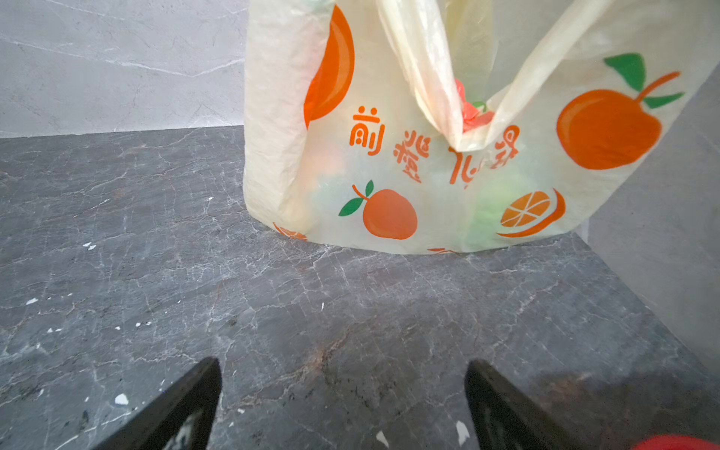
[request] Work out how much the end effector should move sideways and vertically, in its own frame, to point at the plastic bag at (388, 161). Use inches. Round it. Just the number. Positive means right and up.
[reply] [1, 2]
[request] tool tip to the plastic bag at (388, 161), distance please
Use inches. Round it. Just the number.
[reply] 5
